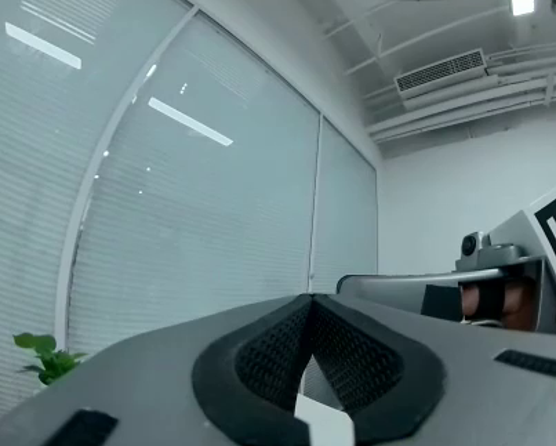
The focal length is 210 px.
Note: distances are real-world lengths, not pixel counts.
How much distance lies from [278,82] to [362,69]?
144.9 centimetres

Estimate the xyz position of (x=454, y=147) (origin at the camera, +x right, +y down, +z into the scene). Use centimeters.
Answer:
(190.6, -78.6, 167.1)

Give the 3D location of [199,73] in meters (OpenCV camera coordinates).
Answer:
(-0.378, -0.655, 0.784)

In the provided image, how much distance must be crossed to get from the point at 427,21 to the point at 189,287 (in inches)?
105.73

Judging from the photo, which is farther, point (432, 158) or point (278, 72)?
point (432, 158)

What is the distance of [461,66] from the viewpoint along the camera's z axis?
1037 mm

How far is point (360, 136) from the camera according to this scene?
1.88 m

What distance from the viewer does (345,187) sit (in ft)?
5.16

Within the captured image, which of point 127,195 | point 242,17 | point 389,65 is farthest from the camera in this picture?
point 389,65

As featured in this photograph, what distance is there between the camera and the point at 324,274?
1.30 m

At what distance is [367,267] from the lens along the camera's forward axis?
1753mm

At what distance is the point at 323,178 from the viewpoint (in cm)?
136.0

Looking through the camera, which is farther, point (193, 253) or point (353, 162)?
point (353, 162)

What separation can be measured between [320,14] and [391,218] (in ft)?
7.42

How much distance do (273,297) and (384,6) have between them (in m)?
2.30

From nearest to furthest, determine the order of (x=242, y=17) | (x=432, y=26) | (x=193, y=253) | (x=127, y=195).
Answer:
(x=127, y=195)
(x=193, y=253)
(x=242, y=17)
(x=432, y=26)

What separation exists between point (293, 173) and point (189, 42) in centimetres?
86.6

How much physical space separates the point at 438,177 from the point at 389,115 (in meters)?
0.94

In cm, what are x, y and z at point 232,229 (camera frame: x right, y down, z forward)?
(-19.5, 3.1, 89.9)

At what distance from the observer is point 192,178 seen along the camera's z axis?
30.93 inches

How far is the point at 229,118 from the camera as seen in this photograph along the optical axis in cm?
90.0

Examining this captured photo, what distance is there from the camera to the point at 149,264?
673 millimetres

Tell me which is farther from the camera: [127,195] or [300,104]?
[300,104]
